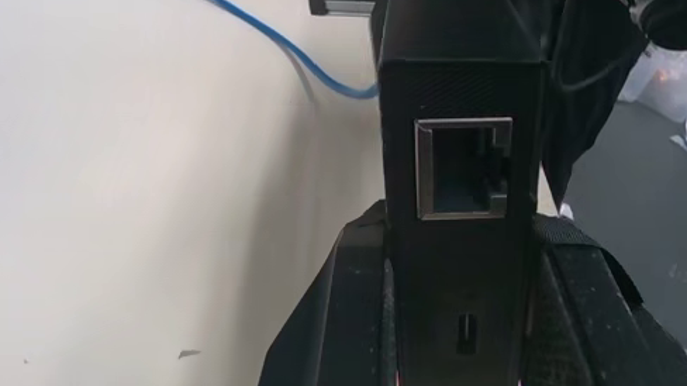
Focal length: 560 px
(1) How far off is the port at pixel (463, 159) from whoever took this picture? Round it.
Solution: Around 8cm.
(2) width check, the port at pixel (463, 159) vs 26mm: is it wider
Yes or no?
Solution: no
